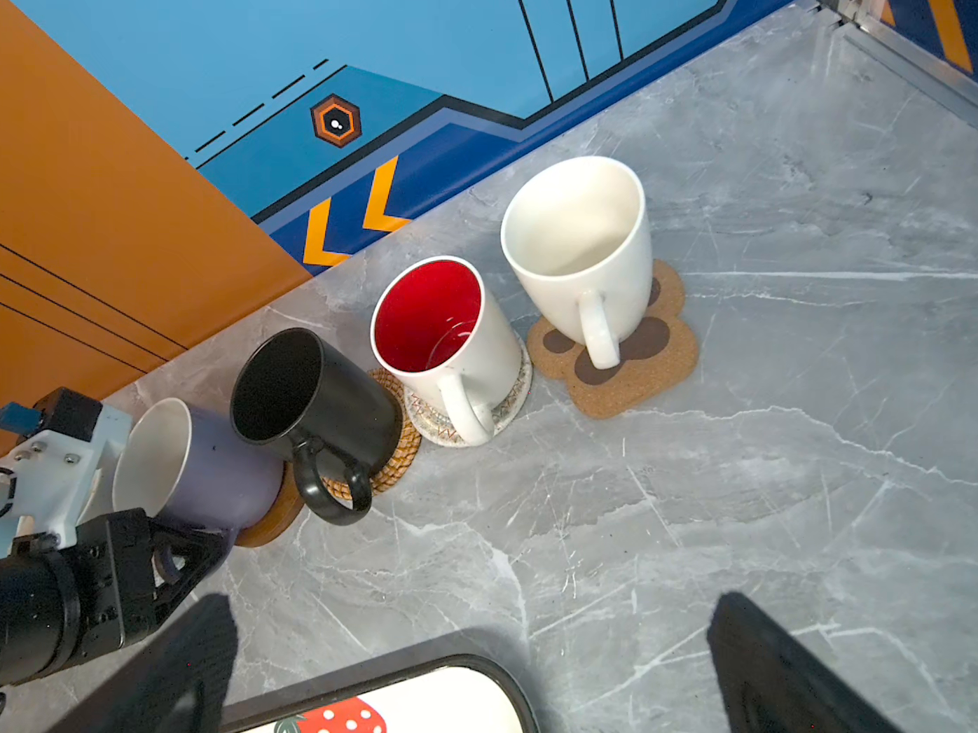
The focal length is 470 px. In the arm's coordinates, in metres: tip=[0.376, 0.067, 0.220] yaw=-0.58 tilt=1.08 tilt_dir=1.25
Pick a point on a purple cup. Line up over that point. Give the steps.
Purple cup: at (215, 472)
Going straight down, the gripper lands at: (638, 641)
Offset right in the image ≈ -0.261 m
Offset up in the image ≈ 0.101 m
Image right, in the arm's axes = (cos(yaw), sin(yaw)) = (cos(-0.58), sin(-0.58)) = (0.836, -0.548)
Image up, in the arm's axes = (-sin(yaw), cos(yaw)) = (0.548, 0.836)
Move = offset right · image right + offset up · image up = -0.261 · (0.836, -0.548) + 0.101 · (0.548, 0.836) = (-0.163, 0.227) m
Target = tip + move = (0.376, 0.067) + (-0.163, 0.227) = (0.213, 0.294) m
Length of the move = √((-0.163)² + 0.227²) = 0.279 m
Lined up already (within 0.02 m)? 0.279 ≥ 0.02, so no
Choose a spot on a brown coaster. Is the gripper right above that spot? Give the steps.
Brown coaster: at (270, 524)
Going straight down, the gripper lands at: (638, 641)
Offset right in the image ≈ -0.279 m
Offset up in the image ≈ 0.084 m
Image right, in the arm's axes = (cos(yaw), sin(yaw)) = (cos(-0.58), sin(-0.58)) = (0.836, -0.548)
Image up, in the arm's axes = (-sin(yaw), cos(yaw)) = (0.548, 0.836)
Move = offset right · image right + offset up · image up = -0.279 · (0.836, -0.548) + 0.084 · (0.548, 0.836) = (-0.187, 0.223) m
Target = tip + move = (0.376, 0.067) + (-0.187, 0.223) = (0.189, 0.290) m
Length of the move = √((-0.187)² + 0.223²) = 0.291 m
Lined up (within 0.02 m)? 0.291 ≥ 0.02, so no
